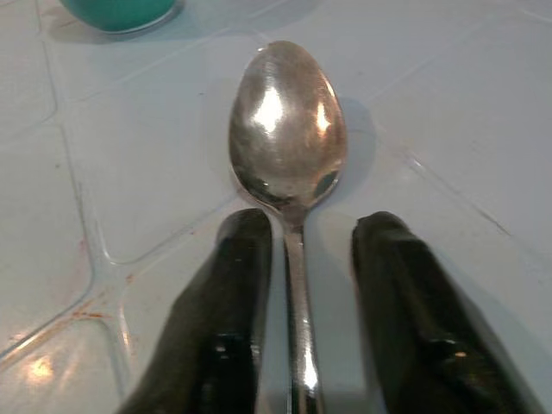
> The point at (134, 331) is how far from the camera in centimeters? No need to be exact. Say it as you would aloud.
ten centimetres
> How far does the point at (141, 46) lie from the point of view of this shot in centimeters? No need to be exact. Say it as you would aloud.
eighteen centimetres
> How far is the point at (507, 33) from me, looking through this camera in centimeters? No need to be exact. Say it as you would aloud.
sixteen centimetres
